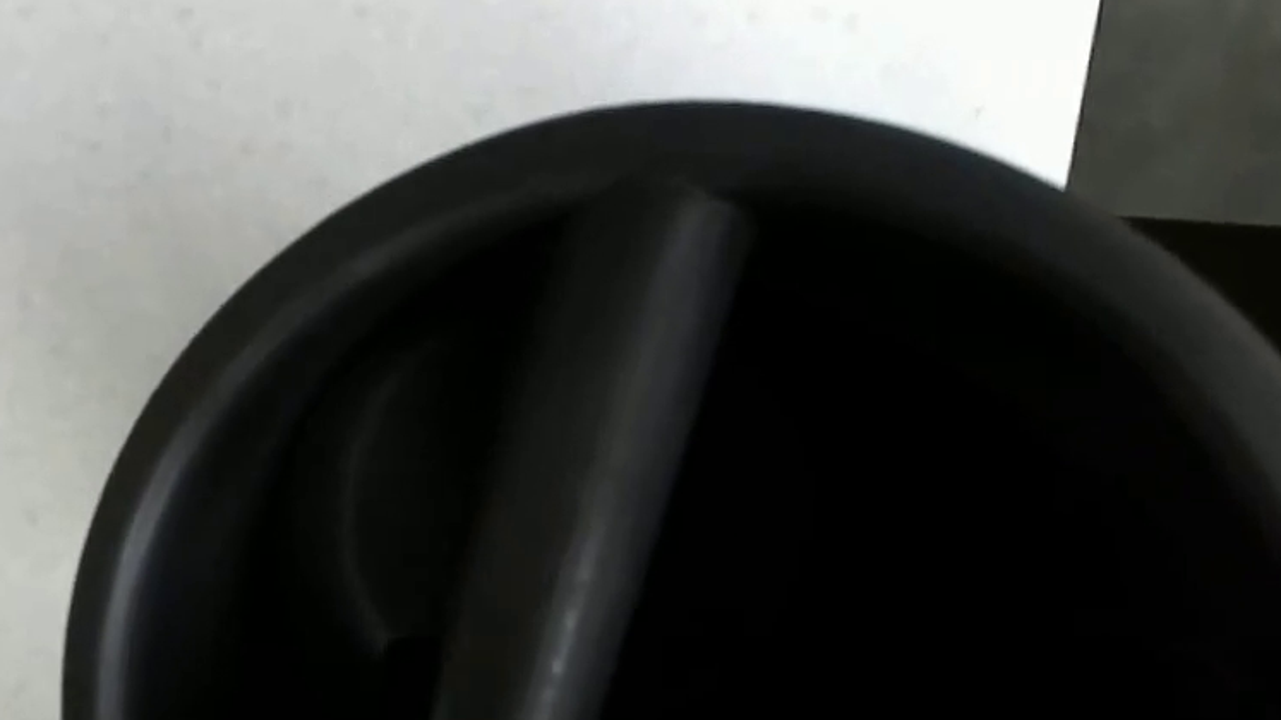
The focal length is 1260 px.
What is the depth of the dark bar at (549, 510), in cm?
16.1
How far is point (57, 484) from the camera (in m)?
0.31
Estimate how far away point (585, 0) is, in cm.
28.4
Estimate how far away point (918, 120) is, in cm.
29.7
